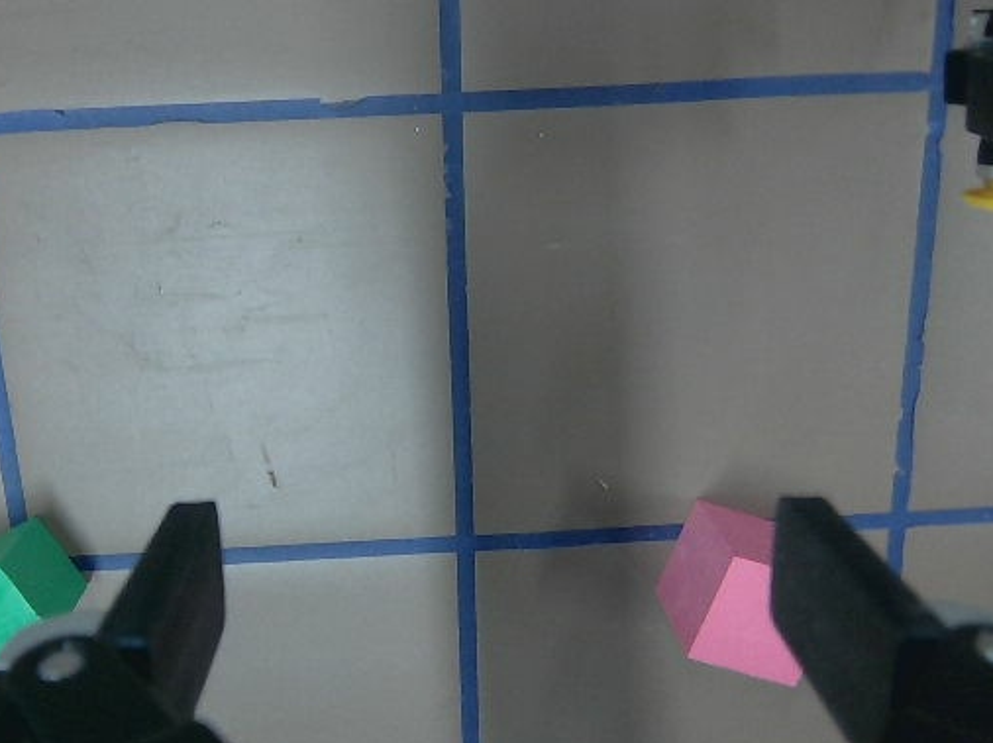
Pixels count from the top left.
If the arm is centered on the green cube located at [18, 581] and needs to be centered on the pink cube located at [717, 577], does it move left or right in the camera view?
(A) left (B) right
Answer:
B
Suppose the pink cube located at [717, 577] is slid to the left in the camera's view while the gripper stays still. Relative to the gripper, is the pink cube located at [717, 577] moving toward it or away from it?
(A) away from it (B) toward it
Answer:
B
In the camera's view, would moving the gripper a little to the right bring it sideways nearer to the green cube located at [18, 581]?
(A) yes (B) no
Answer:
B
